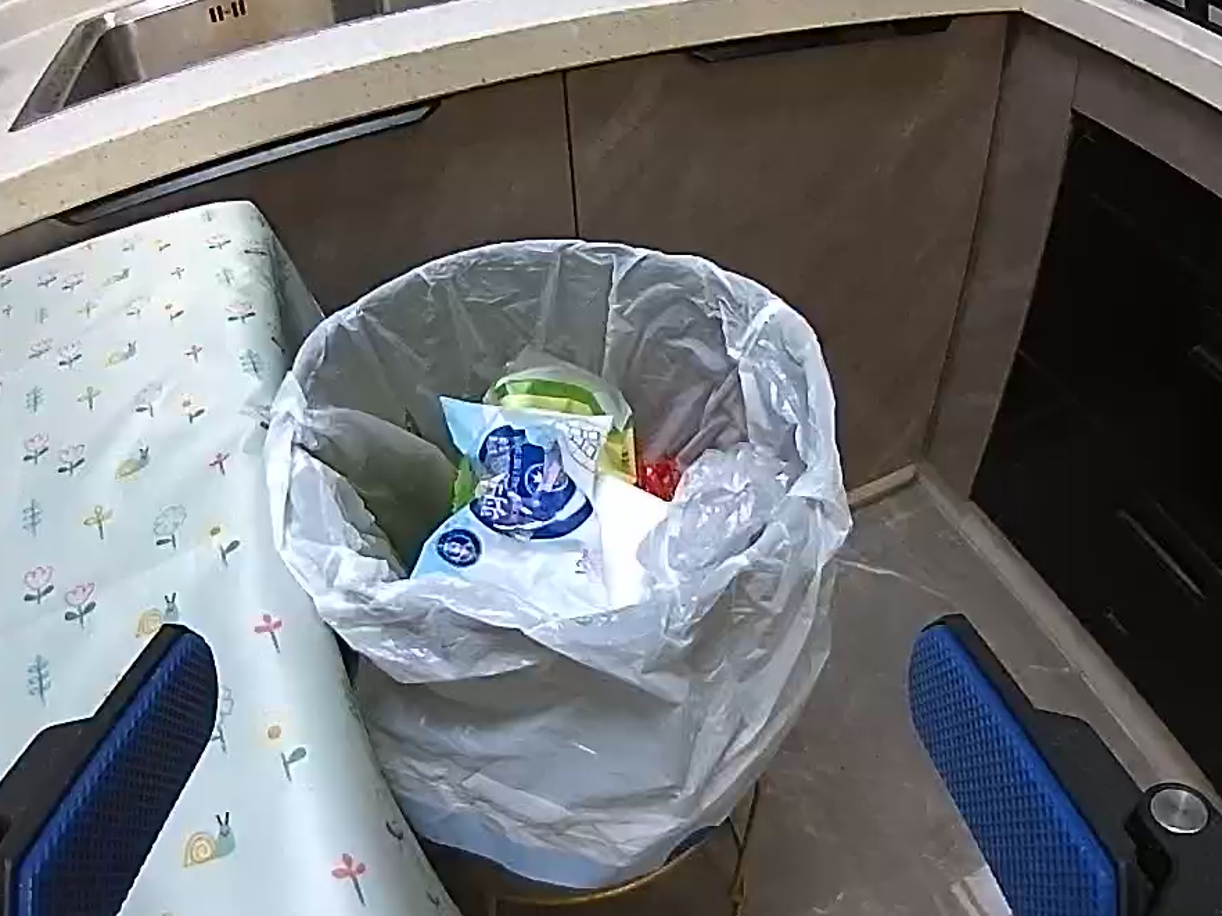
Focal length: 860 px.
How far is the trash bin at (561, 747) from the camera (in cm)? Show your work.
True size ≈ 20.8 cm
Edges: (358, 654), (835, 428)
Apparent size = √((835 - 358)² + (654 - 428)²) = 528 px
Distance from the camera = focal length · true size / apparent size = 860 · 20.8 / 528 = 33.9 cm
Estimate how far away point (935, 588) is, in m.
1.109
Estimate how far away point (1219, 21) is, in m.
0.634
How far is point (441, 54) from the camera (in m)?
0.585
